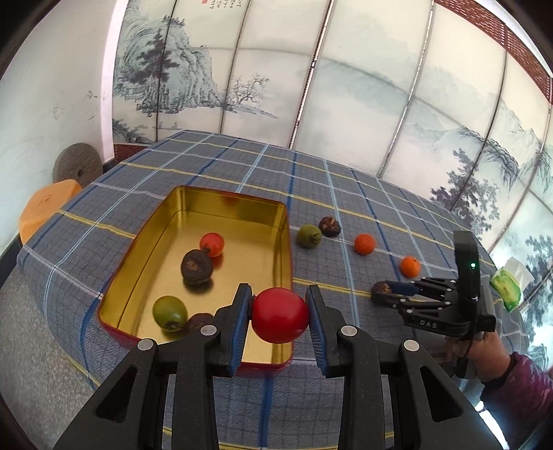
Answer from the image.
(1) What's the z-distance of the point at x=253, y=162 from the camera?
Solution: It's 54.4 cm away.
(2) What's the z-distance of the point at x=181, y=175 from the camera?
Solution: It's 41.9 cm away.
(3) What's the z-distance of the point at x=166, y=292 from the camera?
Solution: It's 21.4 cm away.
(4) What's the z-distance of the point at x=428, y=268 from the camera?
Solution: It's 36.4 cm away.
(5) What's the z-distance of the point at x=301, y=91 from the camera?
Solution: It's 84.0 cm away.
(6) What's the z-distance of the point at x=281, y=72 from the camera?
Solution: It's 82.3 cm away.
